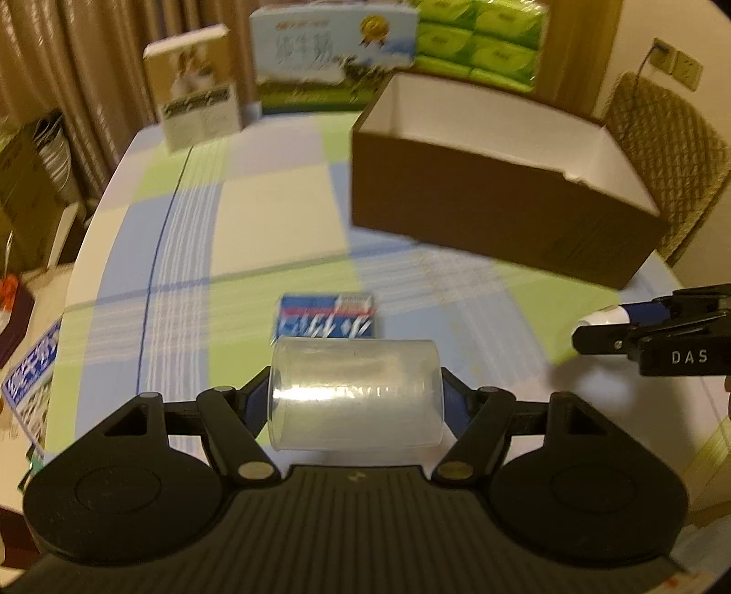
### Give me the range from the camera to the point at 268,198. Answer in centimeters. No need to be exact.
Estimated at 40cm.

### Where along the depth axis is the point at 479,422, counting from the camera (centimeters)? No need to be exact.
About 8cm from the camera.

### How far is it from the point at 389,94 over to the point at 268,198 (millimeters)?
Roughly 217mm in a straight line.

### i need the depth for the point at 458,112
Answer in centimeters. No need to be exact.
It's 44cm away.

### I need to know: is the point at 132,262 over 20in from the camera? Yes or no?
no

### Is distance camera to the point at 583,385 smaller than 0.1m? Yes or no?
no

